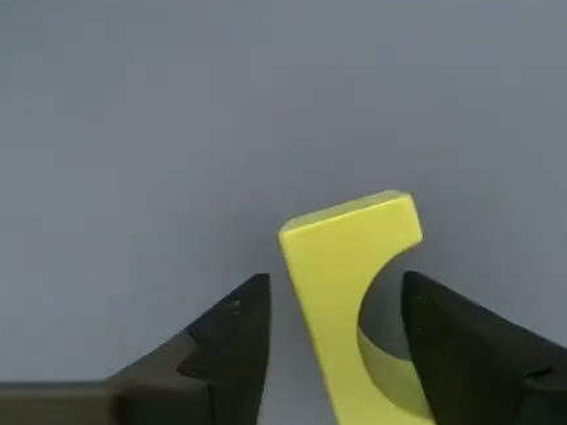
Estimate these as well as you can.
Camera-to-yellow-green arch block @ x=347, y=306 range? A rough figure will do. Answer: 3 inches
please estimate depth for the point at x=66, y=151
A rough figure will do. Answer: 5 inches
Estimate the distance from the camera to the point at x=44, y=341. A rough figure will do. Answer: 5 inches
